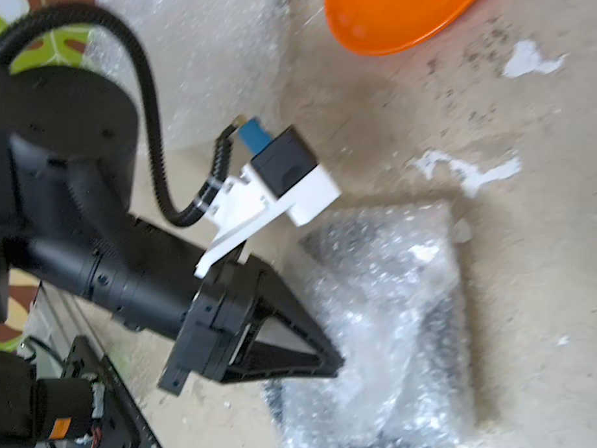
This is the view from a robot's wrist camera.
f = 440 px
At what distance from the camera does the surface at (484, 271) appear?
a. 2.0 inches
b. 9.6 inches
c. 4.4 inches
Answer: b
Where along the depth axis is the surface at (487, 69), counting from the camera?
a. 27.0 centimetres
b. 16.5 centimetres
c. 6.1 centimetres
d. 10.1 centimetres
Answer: a
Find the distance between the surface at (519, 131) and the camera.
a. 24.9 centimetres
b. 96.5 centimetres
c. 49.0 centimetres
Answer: a
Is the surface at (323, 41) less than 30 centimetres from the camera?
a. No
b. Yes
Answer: a
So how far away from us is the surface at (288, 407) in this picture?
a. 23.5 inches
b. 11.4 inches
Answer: b
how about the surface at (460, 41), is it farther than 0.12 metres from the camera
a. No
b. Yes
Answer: b
